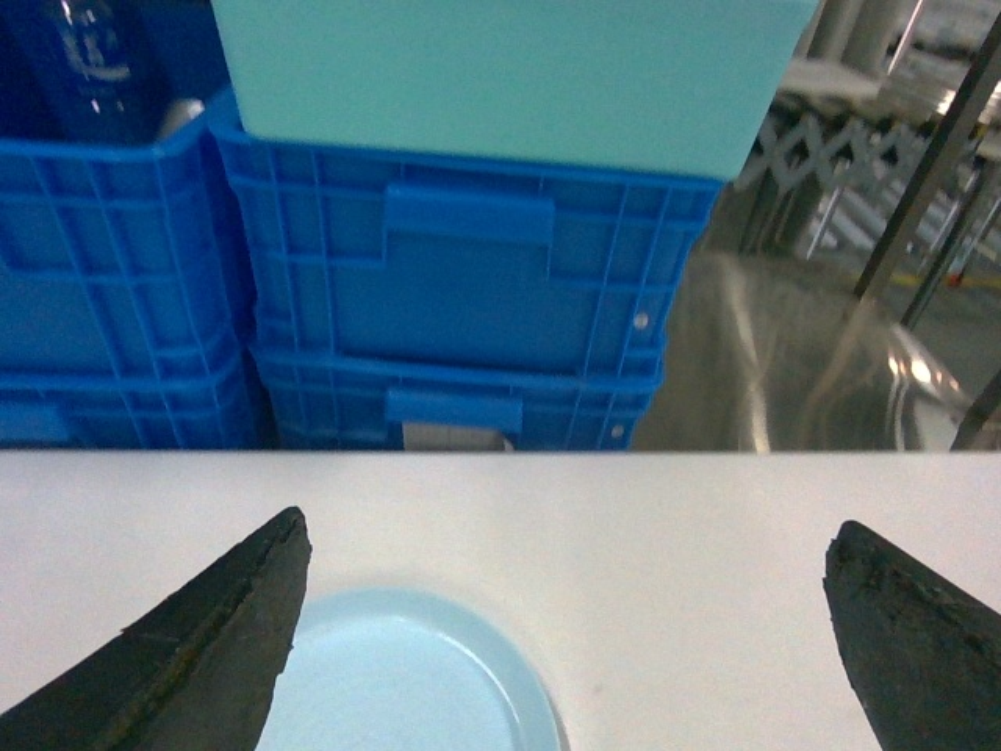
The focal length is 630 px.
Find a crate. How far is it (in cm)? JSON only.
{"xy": [391, 257], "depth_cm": 41.4}
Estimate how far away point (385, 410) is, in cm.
48.3
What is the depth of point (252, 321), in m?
0.468
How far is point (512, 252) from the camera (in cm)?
41.6
